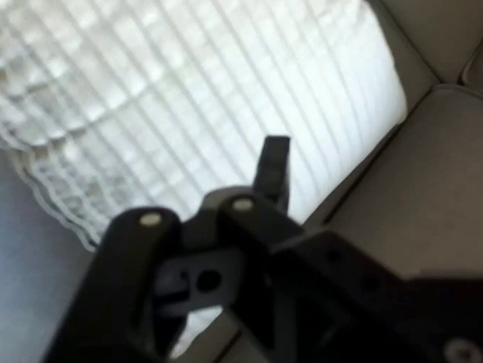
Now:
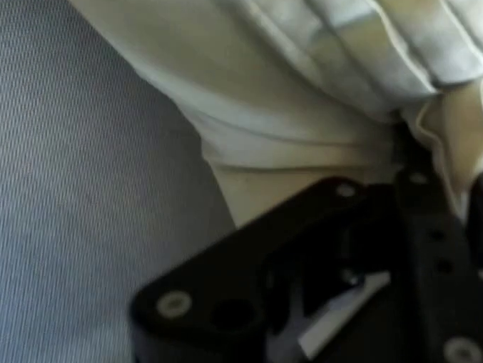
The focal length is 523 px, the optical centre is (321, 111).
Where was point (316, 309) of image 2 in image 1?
on the gripper
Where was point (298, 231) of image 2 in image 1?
on the gripper
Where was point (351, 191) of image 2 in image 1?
on the gripper
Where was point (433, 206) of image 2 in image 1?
on the gripper
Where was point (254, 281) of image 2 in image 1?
on the gripper
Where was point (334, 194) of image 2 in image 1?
on the gripper
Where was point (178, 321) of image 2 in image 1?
on the gripper
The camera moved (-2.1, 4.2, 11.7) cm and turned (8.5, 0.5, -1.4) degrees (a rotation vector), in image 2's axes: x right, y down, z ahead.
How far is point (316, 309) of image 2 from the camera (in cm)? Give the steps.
In image 1: it moves with the camera, so can't triangulate
Depth ≈ 11.5 cm
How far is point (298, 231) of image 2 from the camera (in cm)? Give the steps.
In image 1: it moves with the camera, so can't triangulate
Depth ≈ 10.5 cm
